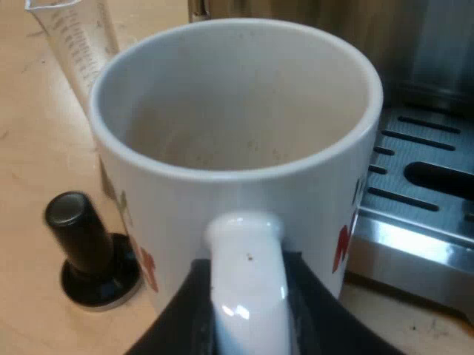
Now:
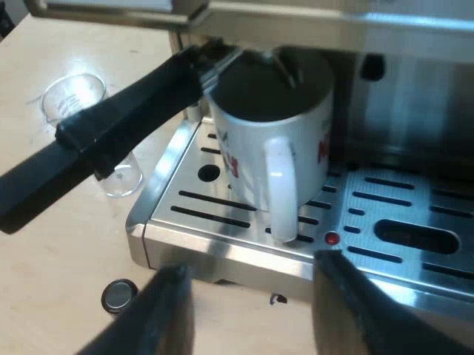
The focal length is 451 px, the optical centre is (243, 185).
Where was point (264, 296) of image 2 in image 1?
hidden
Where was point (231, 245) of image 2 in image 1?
hidden
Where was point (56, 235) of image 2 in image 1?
[26, 162]
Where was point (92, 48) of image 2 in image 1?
out of view
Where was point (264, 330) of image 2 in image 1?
hidden
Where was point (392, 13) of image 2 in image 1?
out of view
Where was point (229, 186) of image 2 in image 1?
hidden
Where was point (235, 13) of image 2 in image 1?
out of view
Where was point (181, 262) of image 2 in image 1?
hidden
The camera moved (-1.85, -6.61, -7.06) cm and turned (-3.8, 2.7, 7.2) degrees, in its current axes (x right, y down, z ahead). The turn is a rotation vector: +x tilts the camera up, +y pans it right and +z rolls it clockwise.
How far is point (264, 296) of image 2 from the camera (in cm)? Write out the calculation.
In image 1: hidden, so can't triangulate
Estimated depth: about 36.4 cm
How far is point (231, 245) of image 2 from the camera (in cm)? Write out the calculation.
In image 1: hidden, so can't triangulate
Estimated depth: about 33.1 cm
